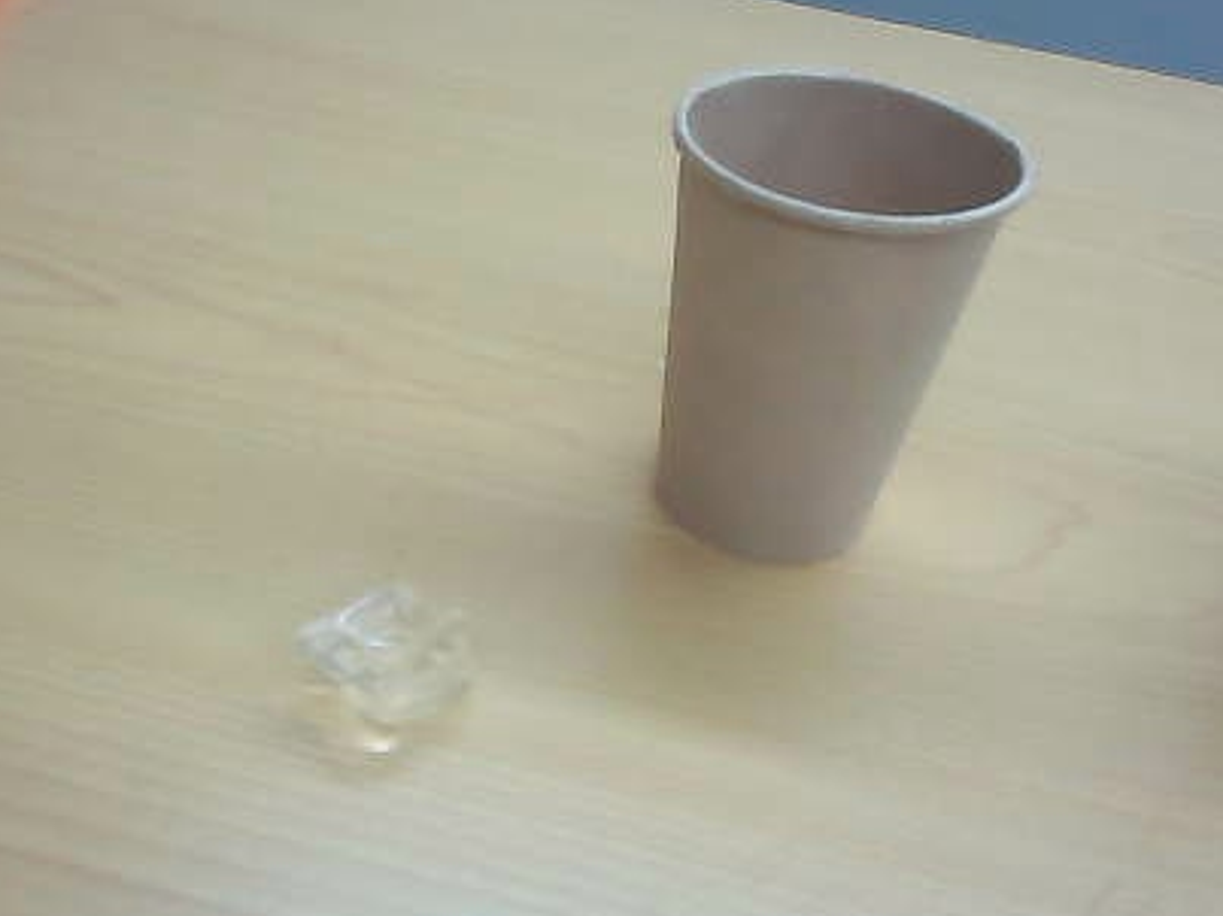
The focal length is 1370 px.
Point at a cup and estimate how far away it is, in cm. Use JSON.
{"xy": [805, 295], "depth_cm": 27.0}
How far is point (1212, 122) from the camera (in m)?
0.59
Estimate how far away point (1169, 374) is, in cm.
41.6
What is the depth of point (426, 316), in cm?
39.0
